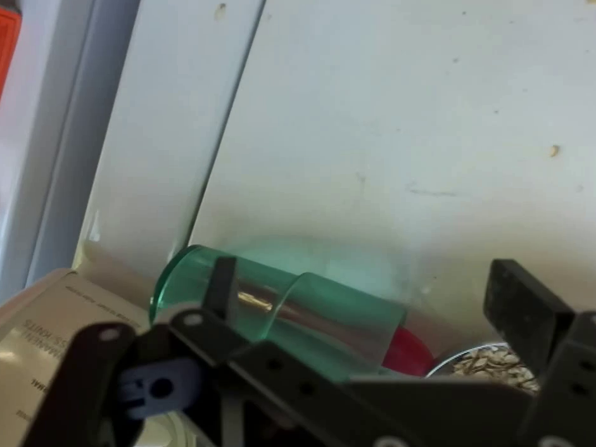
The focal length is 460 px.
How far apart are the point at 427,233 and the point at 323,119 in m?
0.10

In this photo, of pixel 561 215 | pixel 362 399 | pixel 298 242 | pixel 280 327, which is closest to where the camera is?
pixel 362 399

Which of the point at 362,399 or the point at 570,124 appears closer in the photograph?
the point at 362,399

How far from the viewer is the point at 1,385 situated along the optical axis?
0.871 ft

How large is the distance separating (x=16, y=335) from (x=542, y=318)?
0.968 ft

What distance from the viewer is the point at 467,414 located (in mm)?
89

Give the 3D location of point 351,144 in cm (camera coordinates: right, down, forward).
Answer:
(3.3, -5.0, 29.4)

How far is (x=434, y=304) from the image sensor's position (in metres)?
0.30

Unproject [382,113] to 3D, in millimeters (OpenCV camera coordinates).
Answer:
(51, -67, 285)

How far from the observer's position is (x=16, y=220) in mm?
387

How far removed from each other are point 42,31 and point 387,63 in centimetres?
25.7

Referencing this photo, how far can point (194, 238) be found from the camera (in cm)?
33.8

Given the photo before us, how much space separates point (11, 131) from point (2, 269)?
0.406 feet

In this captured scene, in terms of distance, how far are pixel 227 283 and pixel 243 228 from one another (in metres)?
0.19

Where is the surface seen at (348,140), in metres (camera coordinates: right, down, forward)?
(0.031, -0.052, 0.294)

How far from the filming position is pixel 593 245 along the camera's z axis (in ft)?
0.88

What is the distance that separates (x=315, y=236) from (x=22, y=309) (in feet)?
0.66

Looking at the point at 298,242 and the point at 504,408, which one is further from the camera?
the point at 298,242

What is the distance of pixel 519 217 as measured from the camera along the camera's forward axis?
27.5cm

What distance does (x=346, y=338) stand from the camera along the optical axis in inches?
9.53

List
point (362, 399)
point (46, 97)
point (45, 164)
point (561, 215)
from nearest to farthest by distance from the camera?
point (362, 399) → point (561, 215) → point (46, 97) → point (45, 164)

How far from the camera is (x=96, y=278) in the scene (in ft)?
1.18

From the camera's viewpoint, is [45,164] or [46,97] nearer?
[46,97]
